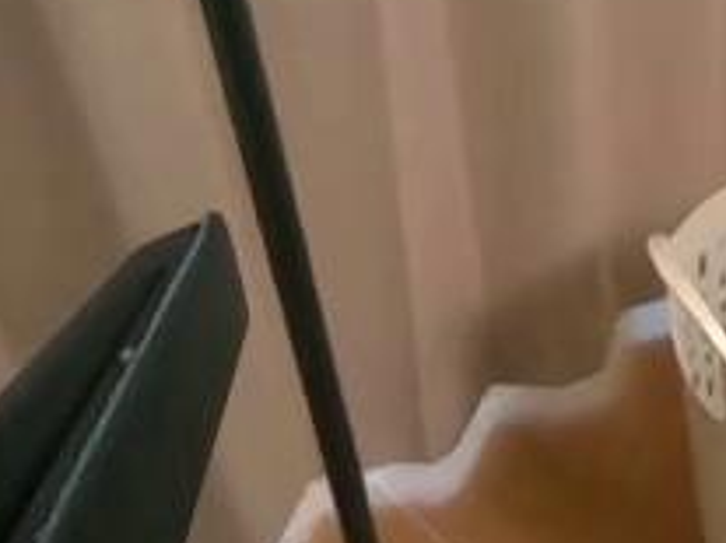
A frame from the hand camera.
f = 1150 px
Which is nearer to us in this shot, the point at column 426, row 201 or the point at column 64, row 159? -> point at column 64, row 159
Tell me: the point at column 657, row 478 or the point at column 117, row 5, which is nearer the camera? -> point at column 117, row 5
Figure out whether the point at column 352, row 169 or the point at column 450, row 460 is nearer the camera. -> point at column 352, row 169
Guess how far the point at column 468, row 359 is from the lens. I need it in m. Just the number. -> 1.085
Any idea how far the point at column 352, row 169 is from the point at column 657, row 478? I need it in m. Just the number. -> 0.431
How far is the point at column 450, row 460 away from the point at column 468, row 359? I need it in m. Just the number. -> 0.114
